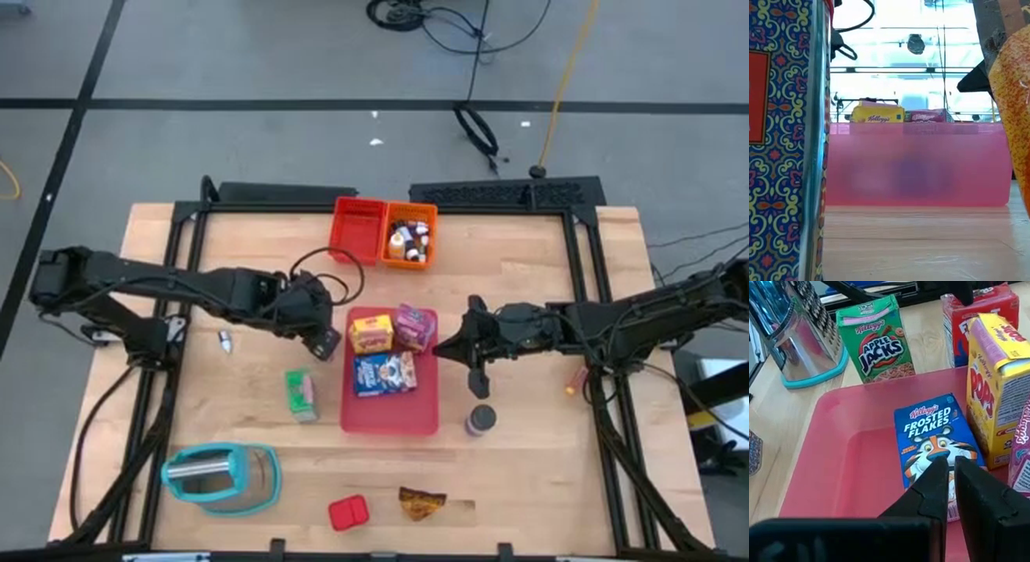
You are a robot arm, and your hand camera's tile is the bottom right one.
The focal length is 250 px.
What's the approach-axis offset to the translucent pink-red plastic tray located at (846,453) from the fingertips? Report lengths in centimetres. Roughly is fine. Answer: Around 18 cm to go.
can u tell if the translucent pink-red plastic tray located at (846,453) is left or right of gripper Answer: Pretty sure it's left.
